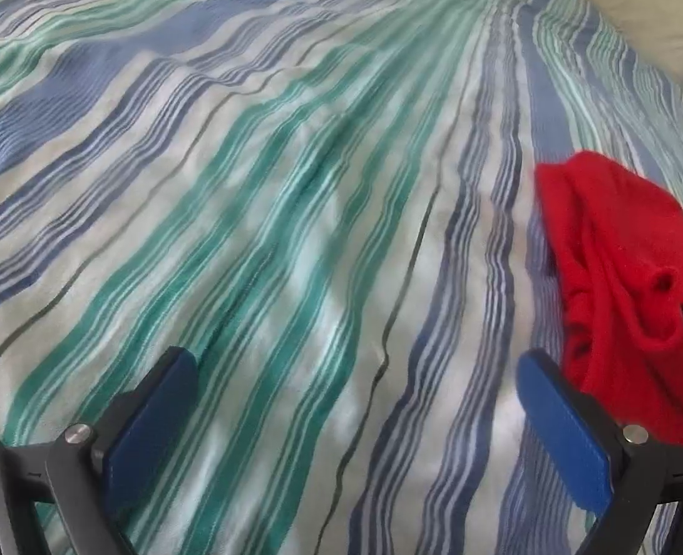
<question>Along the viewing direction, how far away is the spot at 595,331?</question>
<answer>Close to 18.2 centimetres.</answer>
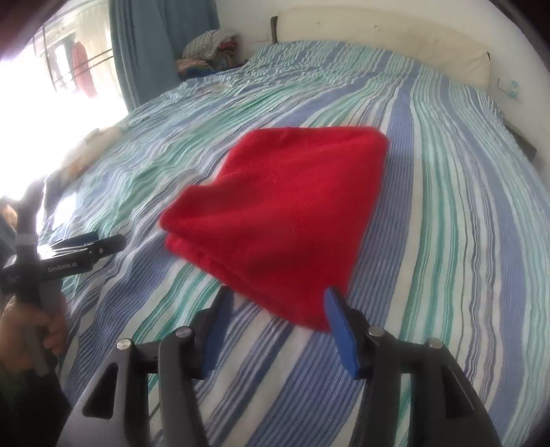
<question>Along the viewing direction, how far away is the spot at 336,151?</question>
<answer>Close to 22.3 centimetres.</answer>
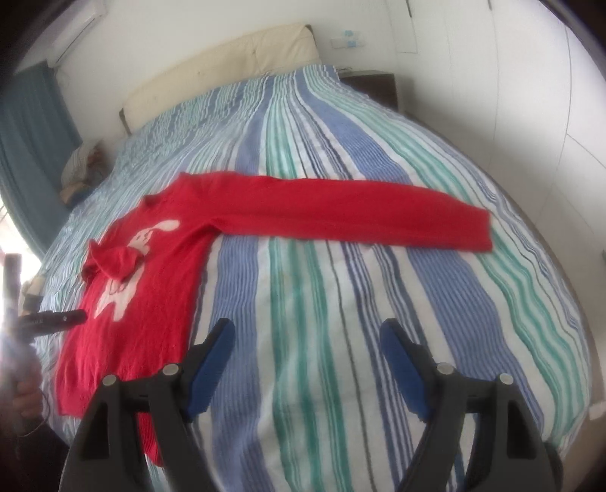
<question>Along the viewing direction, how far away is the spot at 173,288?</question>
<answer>Close to 24.8 centimetres.</answer>
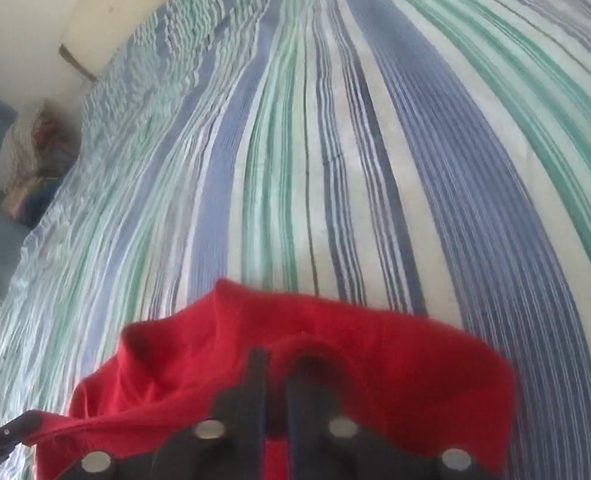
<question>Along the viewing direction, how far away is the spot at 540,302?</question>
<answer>Close to 12.6 centimetres.</answer>
